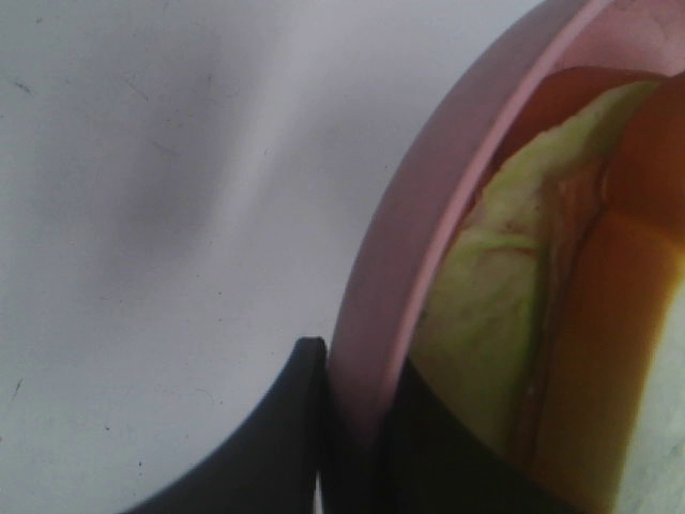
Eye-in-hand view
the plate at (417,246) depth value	8.1 cm.
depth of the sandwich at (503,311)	11.2 cm.
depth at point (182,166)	24.8 cm.
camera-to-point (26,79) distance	20.8 cm.
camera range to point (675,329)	9.9 cm.
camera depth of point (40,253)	21.7 cm.
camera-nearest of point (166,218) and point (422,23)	Point (166,218).
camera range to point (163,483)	26.1 cm.
